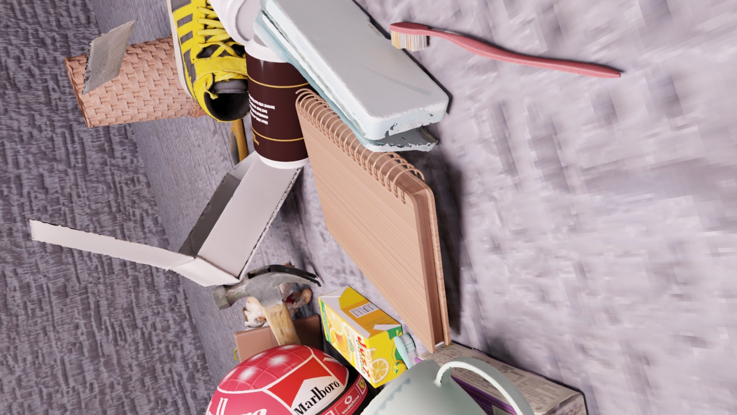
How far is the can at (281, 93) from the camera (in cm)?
53.8
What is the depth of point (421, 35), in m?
0.31
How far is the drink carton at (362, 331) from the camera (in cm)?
57.9
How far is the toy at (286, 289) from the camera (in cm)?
77.5
